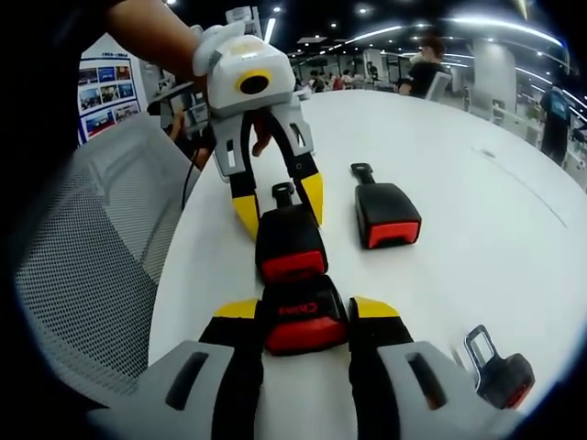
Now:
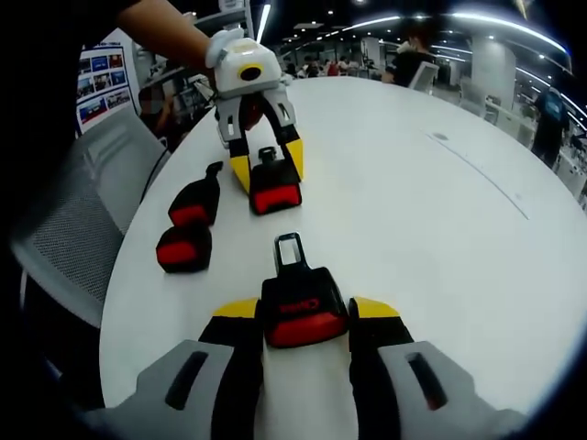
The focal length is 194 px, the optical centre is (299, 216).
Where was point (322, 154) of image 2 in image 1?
[407, 176]
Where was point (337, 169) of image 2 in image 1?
[432, 194]
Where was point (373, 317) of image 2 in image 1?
on the gripper
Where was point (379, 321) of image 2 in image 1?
on the gripper
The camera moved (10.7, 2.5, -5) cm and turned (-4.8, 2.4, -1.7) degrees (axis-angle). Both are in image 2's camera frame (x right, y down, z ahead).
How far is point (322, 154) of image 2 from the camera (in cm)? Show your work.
In image 1: (407, 176)
Lens distortion: too large to triangulate
Depth ≈ 28.7 cm
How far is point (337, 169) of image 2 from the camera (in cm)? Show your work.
In image 1: (432, 194)
Lens distortion: too large to triangulate
Depth ≈ 25.2 cm
